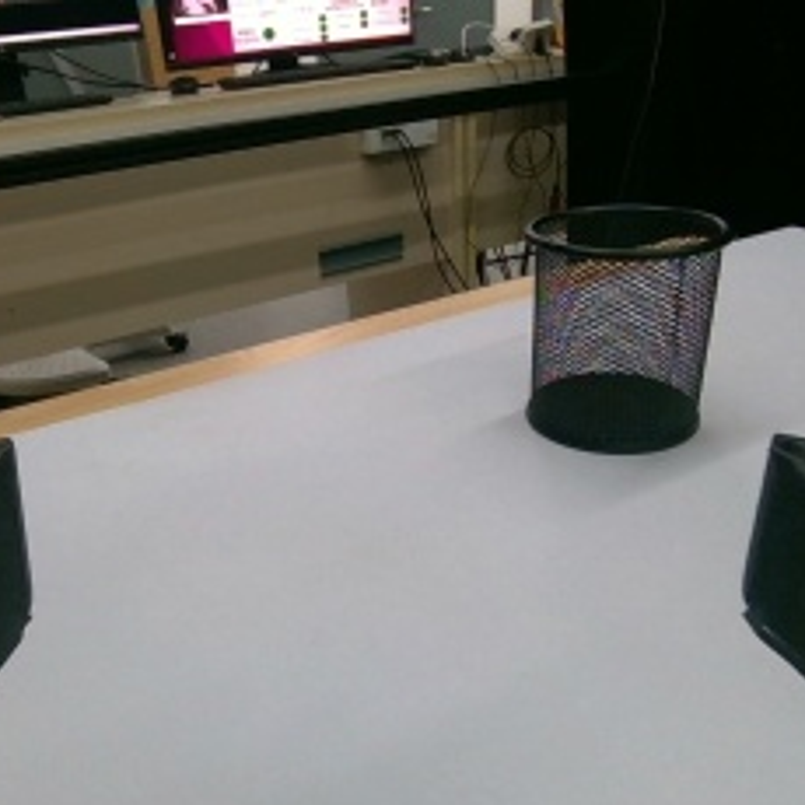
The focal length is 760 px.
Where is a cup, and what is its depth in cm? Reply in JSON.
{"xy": [624, 323], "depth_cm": 33.0}
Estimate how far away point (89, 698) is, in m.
0.251
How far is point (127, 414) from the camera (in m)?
0.453
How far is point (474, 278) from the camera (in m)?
1.829
